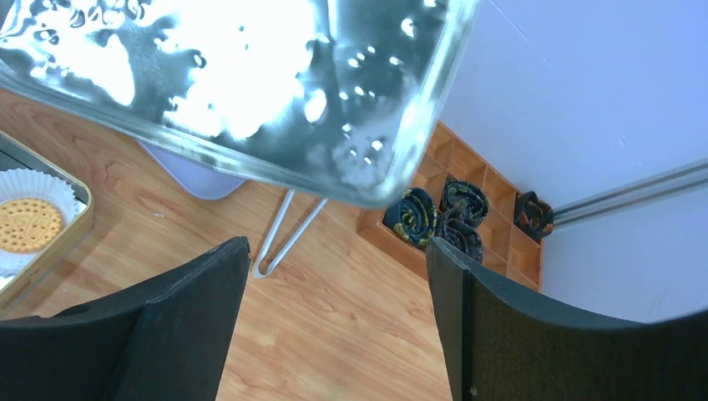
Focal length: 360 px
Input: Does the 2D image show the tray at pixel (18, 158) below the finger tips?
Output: No
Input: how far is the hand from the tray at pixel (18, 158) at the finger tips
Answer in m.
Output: 0.325 metres
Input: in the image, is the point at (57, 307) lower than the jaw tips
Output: Yes
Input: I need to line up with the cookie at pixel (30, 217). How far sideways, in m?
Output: Left by 0.271 metres
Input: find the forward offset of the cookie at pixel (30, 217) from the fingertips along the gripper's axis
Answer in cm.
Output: 10.3 centimetres
